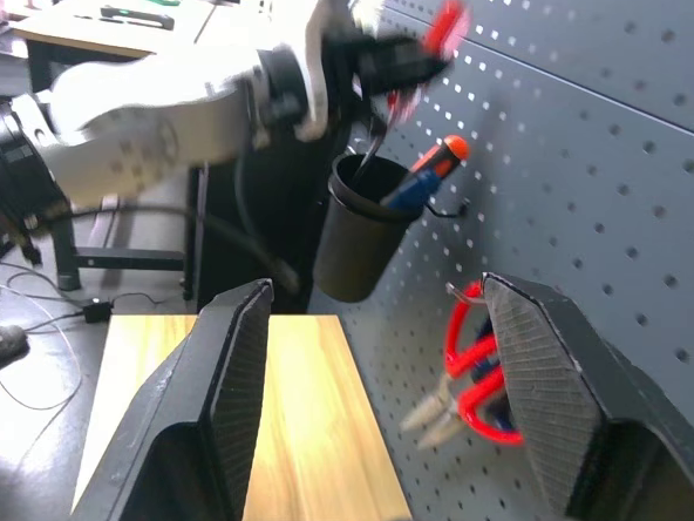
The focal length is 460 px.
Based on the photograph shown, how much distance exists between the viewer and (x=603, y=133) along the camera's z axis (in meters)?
0.255

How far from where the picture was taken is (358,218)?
1.213 feet

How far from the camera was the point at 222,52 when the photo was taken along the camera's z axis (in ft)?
0.860

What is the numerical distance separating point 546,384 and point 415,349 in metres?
0.373

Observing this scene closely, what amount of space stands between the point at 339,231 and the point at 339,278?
0.047 m

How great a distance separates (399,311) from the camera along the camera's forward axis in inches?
18.97

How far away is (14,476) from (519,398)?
133.3cm

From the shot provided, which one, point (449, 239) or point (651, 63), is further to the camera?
point (449, 239)

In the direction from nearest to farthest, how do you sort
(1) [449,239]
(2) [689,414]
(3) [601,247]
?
(2) [689,414]
(3) [601,247]
(1) [449,239]

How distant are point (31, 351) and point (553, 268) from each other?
1.506 m

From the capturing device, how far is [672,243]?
0.219m

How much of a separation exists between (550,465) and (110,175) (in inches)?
10.13

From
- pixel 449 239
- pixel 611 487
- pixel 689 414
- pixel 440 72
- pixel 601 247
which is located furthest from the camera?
pixel 449 239

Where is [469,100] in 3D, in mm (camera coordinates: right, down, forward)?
(98, -129, 369)

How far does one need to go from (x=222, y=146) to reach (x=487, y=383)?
0.698 feet

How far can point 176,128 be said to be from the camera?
0.832 ft

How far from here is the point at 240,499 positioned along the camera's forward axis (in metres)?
0.075

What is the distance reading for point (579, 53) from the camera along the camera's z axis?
0.275m

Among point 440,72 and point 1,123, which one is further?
point 440,72

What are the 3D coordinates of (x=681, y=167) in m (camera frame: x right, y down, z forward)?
(0.156, -0.043, 0.215)

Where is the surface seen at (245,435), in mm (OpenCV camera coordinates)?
(-17, 30, 79)

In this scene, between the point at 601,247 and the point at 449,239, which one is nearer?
the point at 601,247

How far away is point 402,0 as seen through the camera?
497 mm
